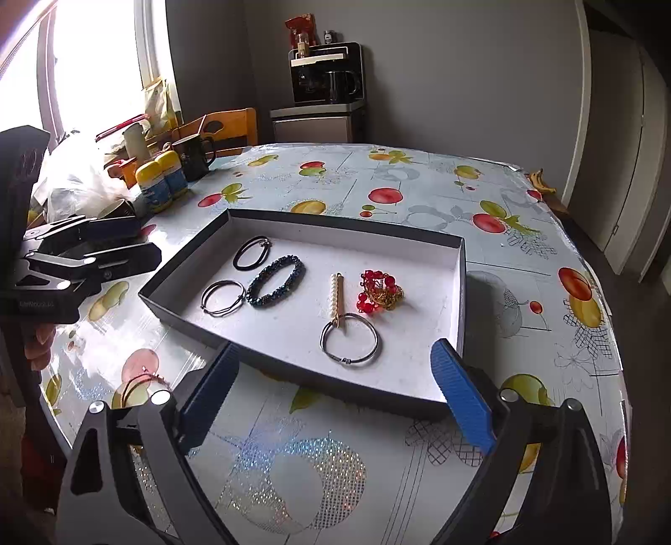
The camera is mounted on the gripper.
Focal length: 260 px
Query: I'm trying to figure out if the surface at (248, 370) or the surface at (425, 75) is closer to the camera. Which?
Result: The surface at (248, 370)
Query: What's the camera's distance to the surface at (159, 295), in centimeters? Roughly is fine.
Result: 24 centimetres
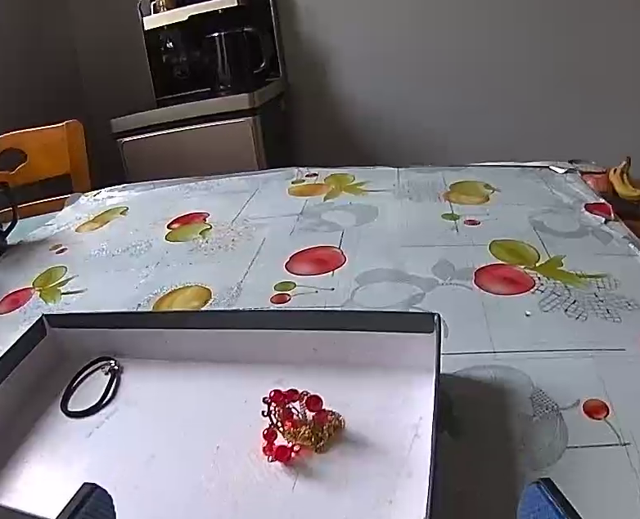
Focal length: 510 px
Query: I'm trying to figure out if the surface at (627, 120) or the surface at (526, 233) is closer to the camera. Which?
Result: The surface at (526, 233)
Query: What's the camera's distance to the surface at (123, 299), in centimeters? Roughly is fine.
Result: 44 centimetres
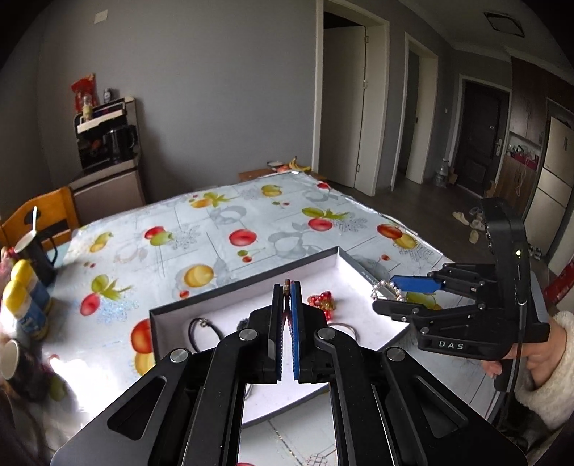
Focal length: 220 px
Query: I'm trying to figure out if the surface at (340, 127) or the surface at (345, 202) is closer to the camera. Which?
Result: The surface at (345, 202)
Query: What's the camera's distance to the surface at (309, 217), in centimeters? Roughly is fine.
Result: 50 centimetres
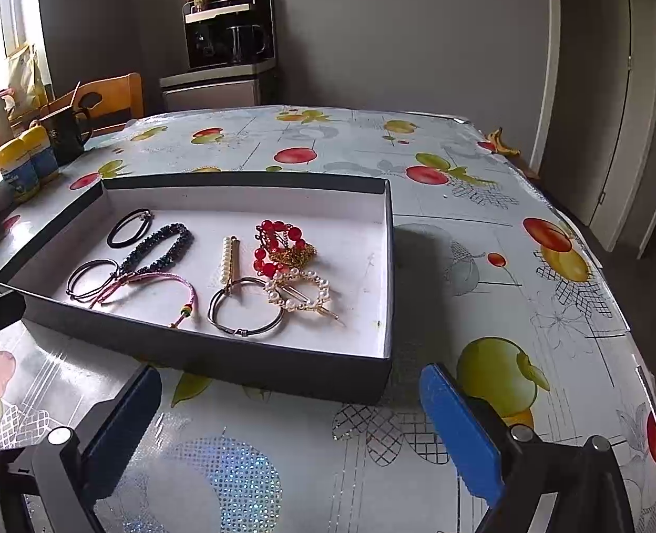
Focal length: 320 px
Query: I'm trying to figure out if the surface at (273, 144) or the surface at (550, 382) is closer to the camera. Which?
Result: The surface at (550, 382)
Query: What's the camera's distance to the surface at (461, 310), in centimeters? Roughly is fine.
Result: 20 centimetres
